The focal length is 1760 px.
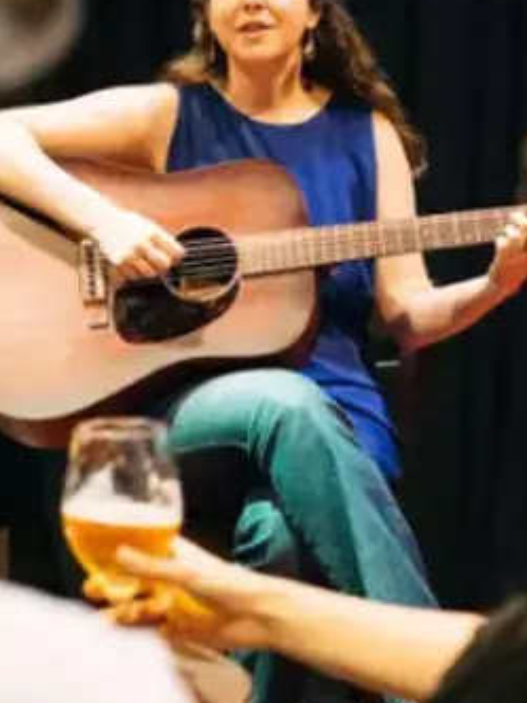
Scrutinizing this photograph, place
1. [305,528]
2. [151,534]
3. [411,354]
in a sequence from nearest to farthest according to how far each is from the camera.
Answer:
[151,534] < [305,528] < [411,354]

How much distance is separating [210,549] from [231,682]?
70 cm

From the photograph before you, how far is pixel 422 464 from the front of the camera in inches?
106

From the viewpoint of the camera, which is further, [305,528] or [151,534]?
[305,528]

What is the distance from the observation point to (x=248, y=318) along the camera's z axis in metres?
2.25

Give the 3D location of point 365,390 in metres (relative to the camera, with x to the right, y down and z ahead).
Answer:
(0.13, 0.05, 2.25)

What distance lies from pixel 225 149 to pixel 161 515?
1.07 metres

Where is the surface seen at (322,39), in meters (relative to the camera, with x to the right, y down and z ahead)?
(0.08, -0.41, 2.34)

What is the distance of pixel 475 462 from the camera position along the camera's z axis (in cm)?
270

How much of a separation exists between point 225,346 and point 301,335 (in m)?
0.10

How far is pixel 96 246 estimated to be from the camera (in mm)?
2274

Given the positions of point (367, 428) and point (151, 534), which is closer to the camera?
point (151, 534)

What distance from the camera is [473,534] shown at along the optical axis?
2.72m

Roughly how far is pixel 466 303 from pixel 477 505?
0.59m

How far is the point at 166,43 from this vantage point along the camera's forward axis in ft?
9.20

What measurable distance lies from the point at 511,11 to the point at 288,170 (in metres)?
0.64

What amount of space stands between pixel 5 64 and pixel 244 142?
1549 millimetres

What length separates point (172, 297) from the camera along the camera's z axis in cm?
226

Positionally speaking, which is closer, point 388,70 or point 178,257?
point 178,257

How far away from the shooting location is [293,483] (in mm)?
2102

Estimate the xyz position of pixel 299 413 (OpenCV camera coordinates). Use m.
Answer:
(0.04, 0.07, 2.10)

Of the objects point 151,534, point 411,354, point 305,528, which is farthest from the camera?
point 411,354

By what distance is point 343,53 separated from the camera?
2347 mm
